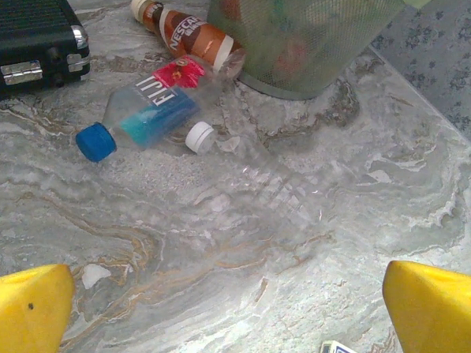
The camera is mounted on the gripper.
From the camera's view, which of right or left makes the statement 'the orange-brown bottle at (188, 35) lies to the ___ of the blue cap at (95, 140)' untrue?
left
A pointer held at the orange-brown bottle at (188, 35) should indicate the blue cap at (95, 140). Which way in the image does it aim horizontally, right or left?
left
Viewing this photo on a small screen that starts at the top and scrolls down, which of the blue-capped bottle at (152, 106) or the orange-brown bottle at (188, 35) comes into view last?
the blue-capped bottle
